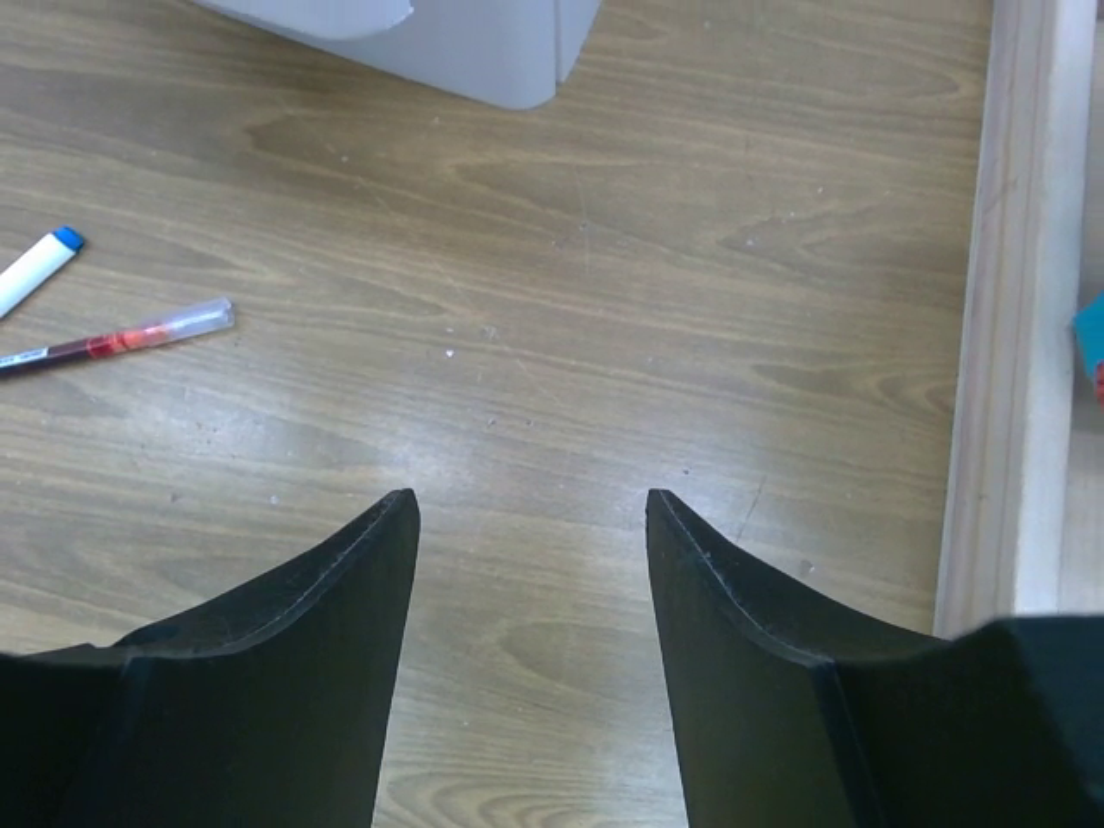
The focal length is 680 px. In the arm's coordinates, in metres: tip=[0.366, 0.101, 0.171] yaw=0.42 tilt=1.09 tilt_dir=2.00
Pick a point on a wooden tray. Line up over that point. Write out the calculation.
Wooden tray: at (1025, 487)
Going straight down, the gripper lands at: (547, 537)
Error right in the image ≈ 0.180 m
Error up in the image ≈ 0.014 m
Image right, in the arm's axes = (cos(yaw), sin(yaw)) = (cos(0.42), sin(0.42)) = (0.913, 0.408)
Image up, in the arm's axes = (-sin(yaw), cos(yaw)) = (-0.408, 0.913)
Move = error right × image right + error up × image up = 0.180 × (0.913, 0.408) + 0.014 × (-0.408, 0.913) = (0.159, 0.086) m
New position = tip + move = (0.366, 0.101) + (0.159, 0.086) = (0.525, 0.187) m
Distance to move = √(0.159² + 0.086²) = 0.181 m
Lined up before moving (within 0.02 m)? 0.181 ≥ 0.02, so no
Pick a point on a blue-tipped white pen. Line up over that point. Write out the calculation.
Blue-tipped white pen: at (59, 245)
Going straight down, the gripper lands at: (547, 537)
Error right in the image ≈ -0.230 m
Error up in the image ≈ 0.138 m
Image right, in the arm's axes = (cos(yaw), sin(yaw)) = (cos(0.42), sin(0.42)) = (0.913, 0.408)
Image up, in the arm's axes = (-sin(yaw), cos(yaw)) = (-0.408, 0.913)
Move = error right × image right + error up × image up = -0.230 × (0.913, 0.408) + 0.138 × (-0.408, 0.913) = (-0.266, 0.032) m
New position = tip + move = (0.366, 0.101) + (-0.266, 0.032) = (0.100, 0.133) m
Distance to move = √((-0.266)² + 0.032²) = 0.268 m
Lined up before moving (within 0.02 m)? 0.268 ≥ 0.02, so no
